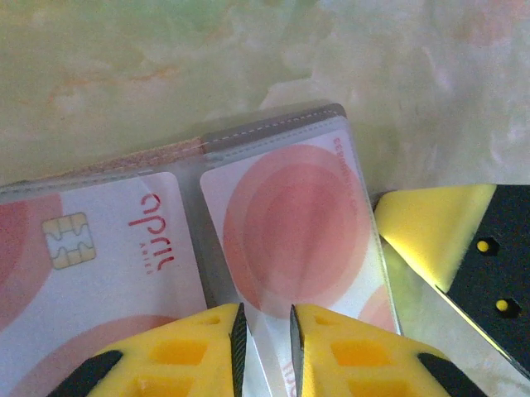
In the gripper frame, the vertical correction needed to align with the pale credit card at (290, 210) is 21 millimetres up.
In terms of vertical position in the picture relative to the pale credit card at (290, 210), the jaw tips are further down.
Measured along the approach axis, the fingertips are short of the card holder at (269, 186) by 17 millimetres.
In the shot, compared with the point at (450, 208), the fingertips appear lower.
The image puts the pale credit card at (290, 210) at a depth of 99 millimetres.
